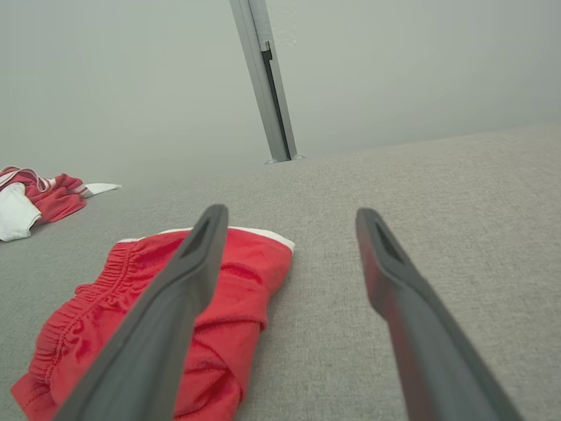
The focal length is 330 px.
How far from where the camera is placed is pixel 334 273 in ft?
0.87

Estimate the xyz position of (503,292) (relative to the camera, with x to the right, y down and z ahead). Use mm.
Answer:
(152, 56, 215)

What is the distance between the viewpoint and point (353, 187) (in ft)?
1.21

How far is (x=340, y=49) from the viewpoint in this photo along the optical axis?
63.6cm

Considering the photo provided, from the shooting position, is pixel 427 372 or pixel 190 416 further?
pixel 190 416

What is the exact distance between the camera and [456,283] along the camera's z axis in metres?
0.23

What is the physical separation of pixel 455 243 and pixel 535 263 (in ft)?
0.18

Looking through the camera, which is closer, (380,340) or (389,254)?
(389,254)

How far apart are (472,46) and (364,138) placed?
0.27m

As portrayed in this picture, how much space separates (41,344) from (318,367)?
170mm

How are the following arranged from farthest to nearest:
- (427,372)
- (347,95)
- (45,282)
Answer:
(347,95) > (45,282) > (427,372)

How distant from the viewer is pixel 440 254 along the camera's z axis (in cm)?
25.3

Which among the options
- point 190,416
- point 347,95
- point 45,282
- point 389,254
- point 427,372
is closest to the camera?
point 427,372

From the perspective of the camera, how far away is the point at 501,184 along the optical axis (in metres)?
0.31

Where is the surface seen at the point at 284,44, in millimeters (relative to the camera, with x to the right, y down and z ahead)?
(8, -337, 649)

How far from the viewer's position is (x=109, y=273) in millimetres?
246

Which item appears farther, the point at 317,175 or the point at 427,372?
the point at 317,175

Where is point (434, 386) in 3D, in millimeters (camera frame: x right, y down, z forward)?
(29, 33, 60)

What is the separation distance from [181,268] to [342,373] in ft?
0.53

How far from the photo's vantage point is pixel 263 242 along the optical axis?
25.5 centimetres

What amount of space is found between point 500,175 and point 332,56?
43.9cm

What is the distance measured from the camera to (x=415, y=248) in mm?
265

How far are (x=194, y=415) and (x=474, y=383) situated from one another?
0.538 feet
